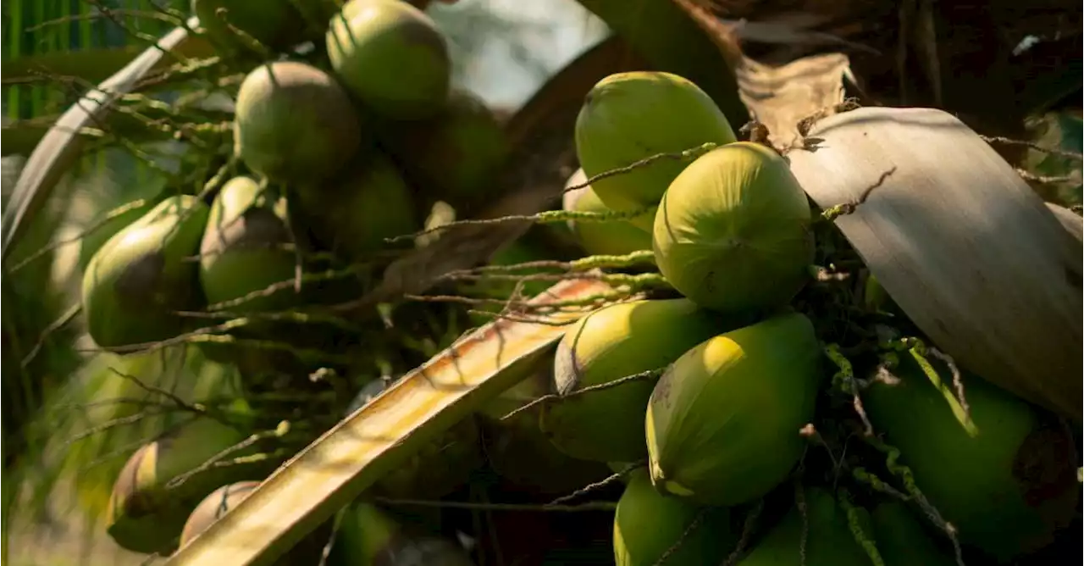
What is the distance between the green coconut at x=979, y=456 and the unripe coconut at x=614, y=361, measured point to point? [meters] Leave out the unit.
0.38

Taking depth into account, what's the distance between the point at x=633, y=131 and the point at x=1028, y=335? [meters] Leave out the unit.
0.48

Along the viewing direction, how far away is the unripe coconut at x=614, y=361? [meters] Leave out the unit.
1.68

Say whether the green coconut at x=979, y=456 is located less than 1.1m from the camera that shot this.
nope

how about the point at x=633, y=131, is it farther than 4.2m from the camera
nope

